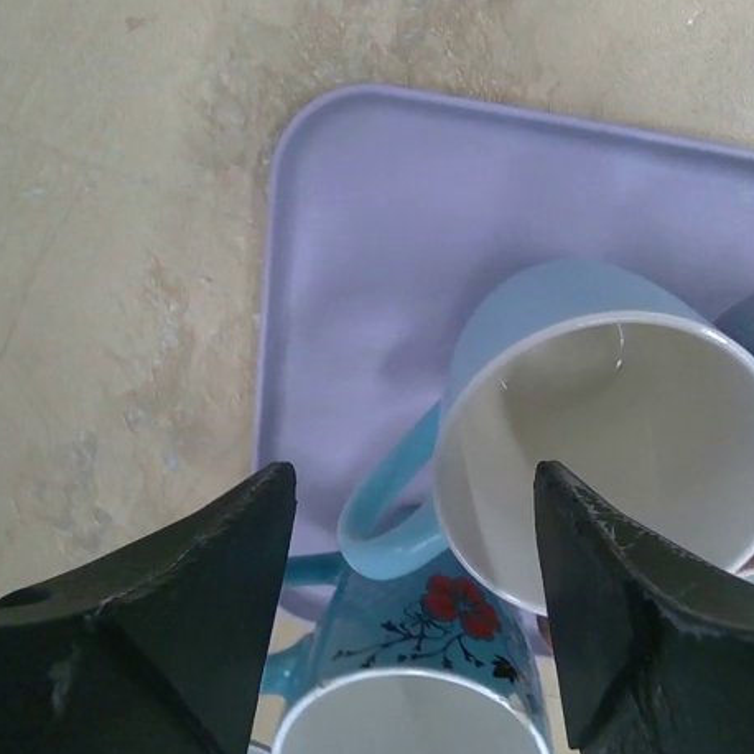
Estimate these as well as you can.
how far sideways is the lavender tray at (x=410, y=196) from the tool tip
Left 5 mm.
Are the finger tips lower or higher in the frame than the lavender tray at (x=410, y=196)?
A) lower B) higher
A
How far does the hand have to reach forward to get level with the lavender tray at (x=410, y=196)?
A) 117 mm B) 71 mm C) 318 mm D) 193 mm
A
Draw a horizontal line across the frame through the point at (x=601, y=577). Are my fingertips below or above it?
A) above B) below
A
